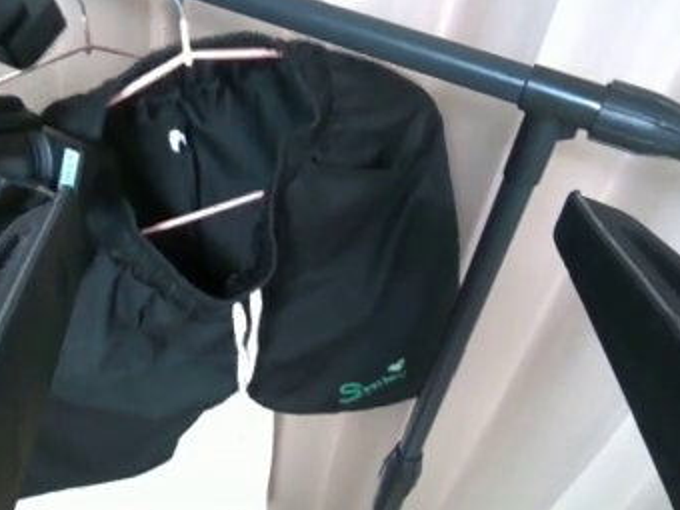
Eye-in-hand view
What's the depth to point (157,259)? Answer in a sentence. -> Point (157,259) lies at roughly 488 mm from the camera.
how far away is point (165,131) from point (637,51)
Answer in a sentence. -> Measured in 3D, the distance from point (637,51) to point (165,131) is 408 mm.
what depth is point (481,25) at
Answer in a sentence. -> The image puts point (481,25) at a depth of 633 mm.
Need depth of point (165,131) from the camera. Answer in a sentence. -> Point (165,131) has a depth from the camera of 499 mm.
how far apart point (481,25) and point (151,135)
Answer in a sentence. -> The estimated distance from point (151,135) to point (481,25) is 338 mm.
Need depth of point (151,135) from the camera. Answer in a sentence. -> Point (151,135) lies at roughly 499 mm from the camera.
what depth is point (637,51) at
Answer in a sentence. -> The z-distance from the camera to point (637,51) is 581 mm.
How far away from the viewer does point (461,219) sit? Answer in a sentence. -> Point (461,219) has a depth from the camera of 729 mm.
